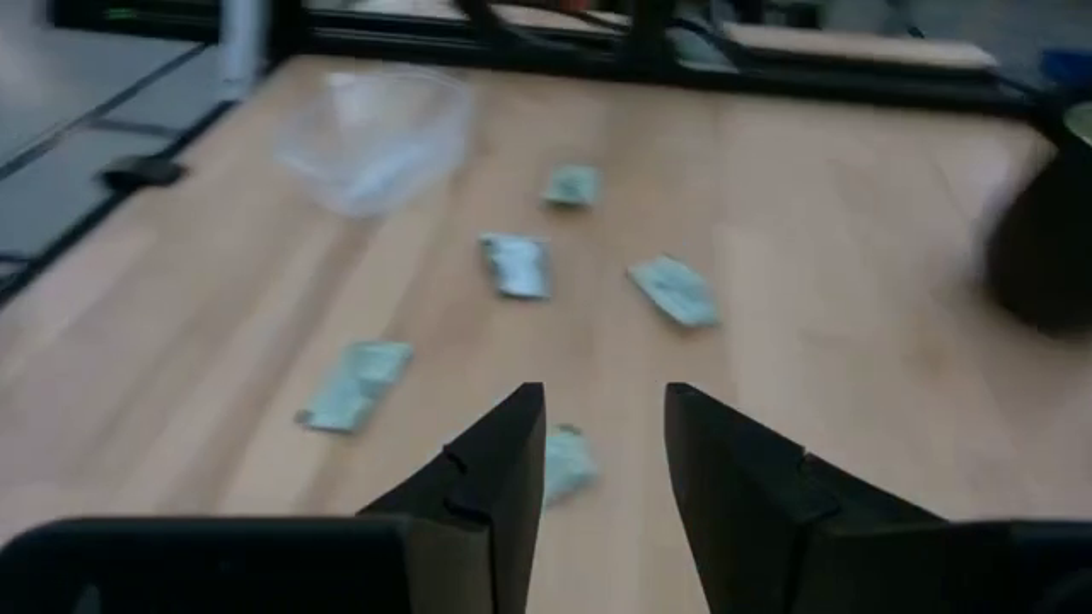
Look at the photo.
Query: Please tell me how long the pale green packet near (372,360) is.
1. 0.172 meters 2. 0.058 meters 3. 0.033 meters 4. 0.100 meters
Result: 2. 0.058 meters
Query: Distance of the pale green packet near (372,360) from the lens?
1. 0.295 meters 2. 0.075 meters 3. 0.587 meters 4. 0.149 meters
Result: 1. 0.295 meters
